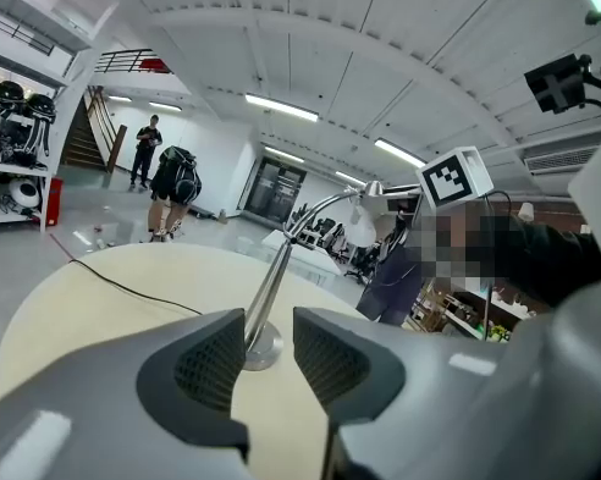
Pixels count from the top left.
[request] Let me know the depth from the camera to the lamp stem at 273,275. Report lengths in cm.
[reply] 33.5cm
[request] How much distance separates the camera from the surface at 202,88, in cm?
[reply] 278.9cm
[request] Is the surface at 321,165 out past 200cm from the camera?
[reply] yes
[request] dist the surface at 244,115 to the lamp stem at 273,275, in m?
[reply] 4.889m
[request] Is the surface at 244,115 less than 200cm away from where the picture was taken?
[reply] no
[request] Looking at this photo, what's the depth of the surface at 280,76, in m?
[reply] 2.214m
